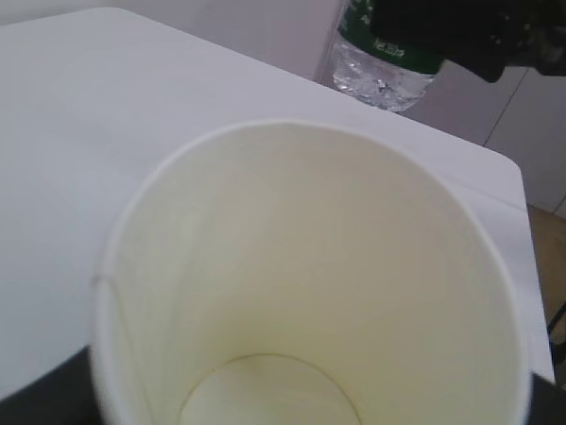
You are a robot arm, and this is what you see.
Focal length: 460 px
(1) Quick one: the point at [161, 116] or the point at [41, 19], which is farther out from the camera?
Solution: the point at [41, 19]
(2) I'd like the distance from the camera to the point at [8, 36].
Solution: 48.5 cm
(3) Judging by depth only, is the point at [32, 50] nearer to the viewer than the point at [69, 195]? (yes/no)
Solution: no
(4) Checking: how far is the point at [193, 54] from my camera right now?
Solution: 58.1 cm
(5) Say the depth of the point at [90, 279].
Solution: 25.9 cm
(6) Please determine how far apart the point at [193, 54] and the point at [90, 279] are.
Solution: 39.9 cm
